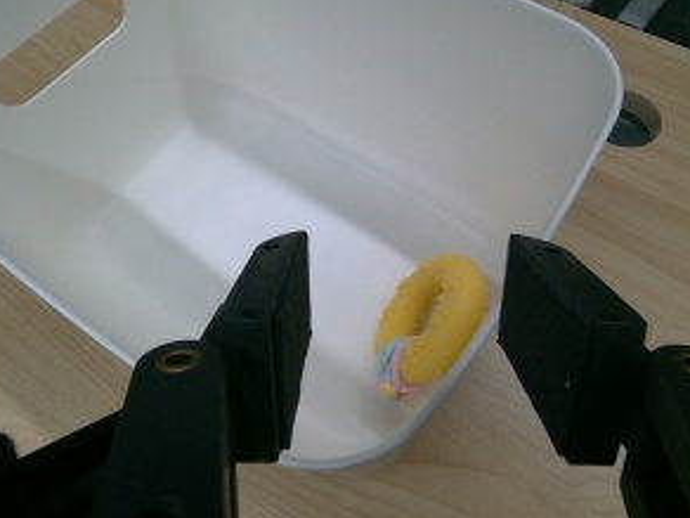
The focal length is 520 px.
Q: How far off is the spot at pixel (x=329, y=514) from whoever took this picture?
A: Around 0.252 meters.
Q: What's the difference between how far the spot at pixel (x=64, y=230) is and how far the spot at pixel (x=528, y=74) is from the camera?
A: Around 0.100 meters.
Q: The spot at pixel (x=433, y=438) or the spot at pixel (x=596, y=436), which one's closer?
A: The spot at pixel (x=596, y=436).
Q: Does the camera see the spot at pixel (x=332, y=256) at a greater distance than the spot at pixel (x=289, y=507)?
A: Yes.
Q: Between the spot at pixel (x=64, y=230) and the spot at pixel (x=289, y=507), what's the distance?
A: Around 0.204 meters.
